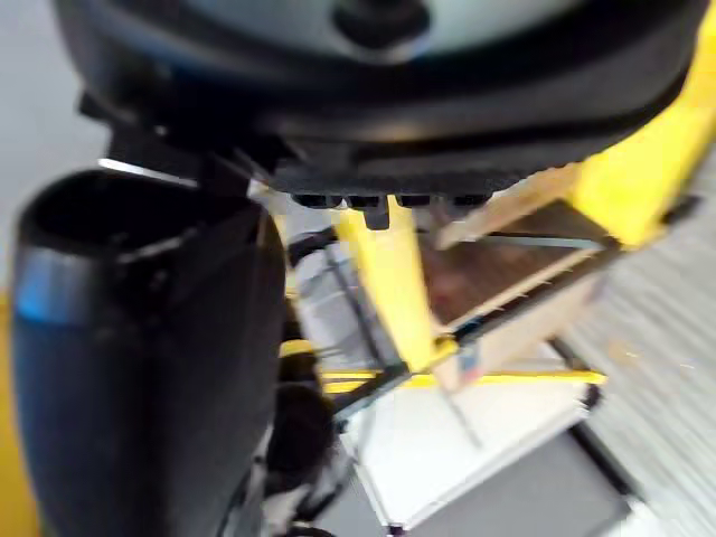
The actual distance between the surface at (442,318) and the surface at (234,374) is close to 63.9 centimetres.
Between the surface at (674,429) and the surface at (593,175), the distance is 105.6 centimetres.
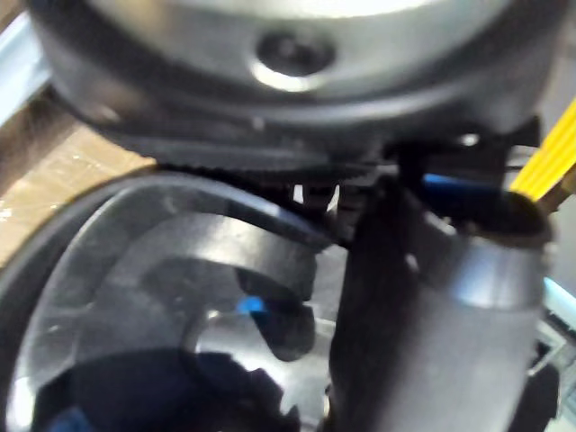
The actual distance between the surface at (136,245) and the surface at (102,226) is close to 1.4 centimetres.
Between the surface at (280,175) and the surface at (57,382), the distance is 11.4 centimetres.
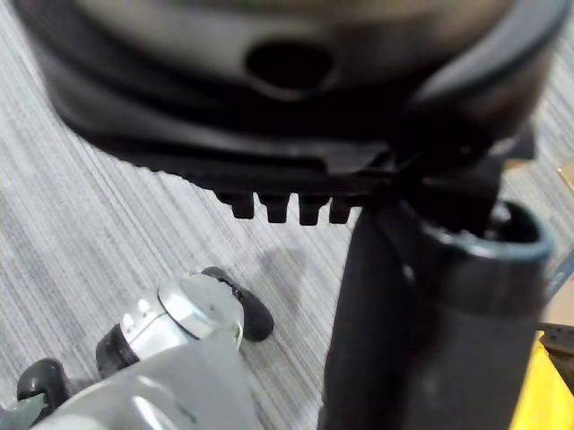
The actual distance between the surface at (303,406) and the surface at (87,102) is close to 61.2 centimetres.
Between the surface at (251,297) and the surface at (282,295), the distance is 7.4 centimetres.
